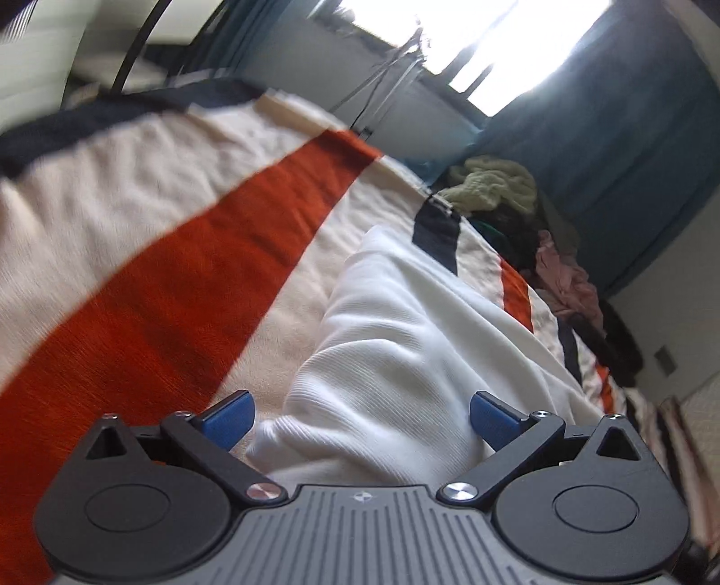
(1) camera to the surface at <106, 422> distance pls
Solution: Roughly 2.9 inches
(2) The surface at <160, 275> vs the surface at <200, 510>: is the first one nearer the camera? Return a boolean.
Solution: False
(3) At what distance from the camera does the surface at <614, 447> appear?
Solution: Roughly 2.8 inches
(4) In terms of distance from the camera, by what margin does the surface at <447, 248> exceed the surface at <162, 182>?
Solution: Roughly 13.4 inches
